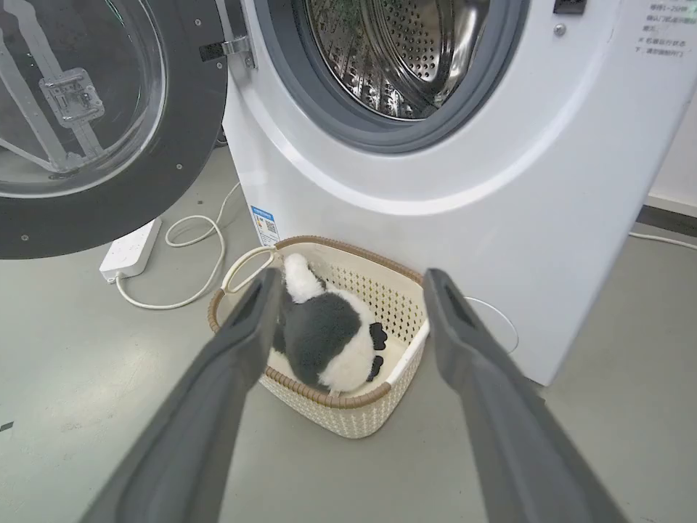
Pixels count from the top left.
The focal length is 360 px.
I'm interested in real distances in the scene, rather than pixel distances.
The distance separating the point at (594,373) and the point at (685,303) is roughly 10.1 inches.
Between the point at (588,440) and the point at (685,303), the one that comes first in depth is the point at (588,440).
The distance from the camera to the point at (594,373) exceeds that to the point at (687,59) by 12.4 inches.
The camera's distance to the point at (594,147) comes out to 11.7 inches.
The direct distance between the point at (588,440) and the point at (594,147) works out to 15.7 inches.
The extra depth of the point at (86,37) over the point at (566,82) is 3.1 inches.
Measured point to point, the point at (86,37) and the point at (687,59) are 21.7 inches apart.
